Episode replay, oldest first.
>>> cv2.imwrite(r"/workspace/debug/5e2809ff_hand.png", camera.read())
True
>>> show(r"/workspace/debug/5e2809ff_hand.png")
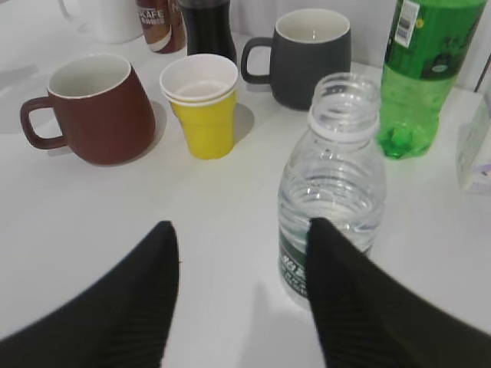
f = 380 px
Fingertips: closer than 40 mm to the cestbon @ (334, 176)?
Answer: No.
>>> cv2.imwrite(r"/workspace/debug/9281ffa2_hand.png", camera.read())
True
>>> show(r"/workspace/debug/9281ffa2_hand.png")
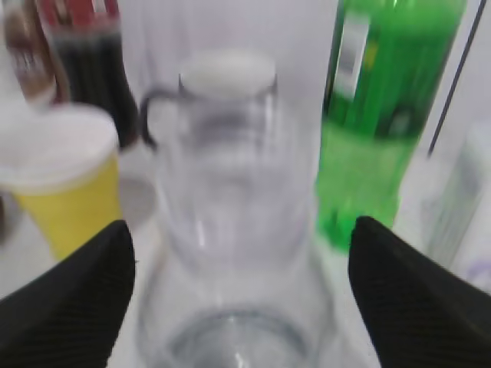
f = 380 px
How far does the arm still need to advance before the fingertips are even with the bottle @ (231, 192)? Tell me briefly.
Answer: 173 mm or so.
